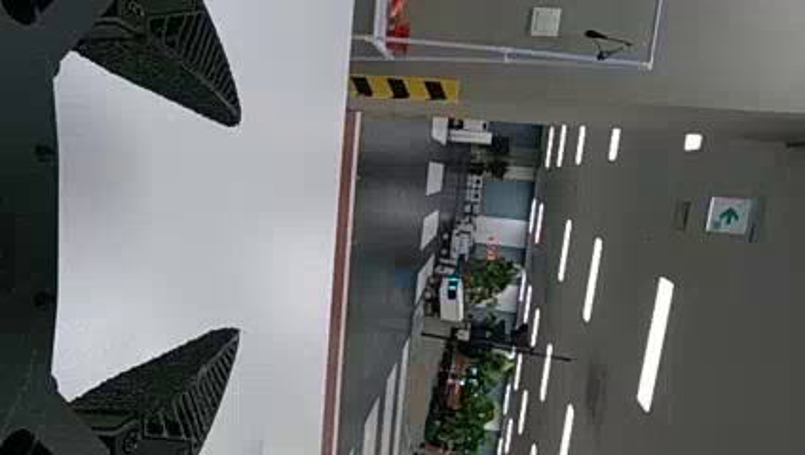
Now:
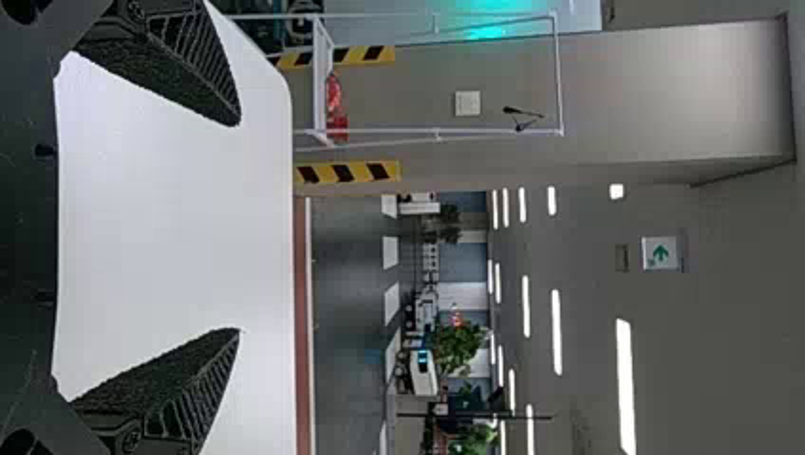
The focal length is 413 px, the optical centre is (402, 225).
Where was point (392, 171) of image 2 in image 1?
[450, 92]
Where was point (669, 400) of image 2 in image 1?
[698, 365]
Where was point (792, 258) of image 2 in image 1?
out of view
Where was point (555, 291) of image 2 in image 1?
[598, 239]
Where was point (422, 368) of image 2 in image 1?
[451, 295]
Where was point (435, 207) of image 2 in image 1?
[486, 138]
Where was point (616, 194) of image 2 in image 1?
[690, 145]
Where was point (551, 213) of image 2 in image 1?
[611, 158]
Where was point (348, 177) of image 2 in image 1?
[403, 93]
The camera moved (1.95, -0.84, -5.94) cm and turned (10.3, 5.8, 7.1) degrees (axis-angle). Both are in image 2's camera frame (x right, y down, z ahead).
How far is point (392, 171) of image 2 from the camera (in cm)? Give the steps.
In image 1: (450, 92)
Lens distortion: small
Corrected for the turn = (450, 92) rotated by (-10.3, -5.8, -7.1) degrees = (395, 168)
Disparity in x = 395 - 392 = 3 px, too small to triangulate
Depth ≈ 215.8 cm
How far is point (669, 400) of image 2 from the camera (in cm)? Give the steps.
In image 1: (698, 365)
Lens distortion: small
Corrected for the turn = (698, 365) rotated by (-10.3, -5.8, -7.1) degrees = (676, 404)
Disparity in x = 676 - 669 = 7 px, too small to triangulate
Depth ≈ 311.6 cm
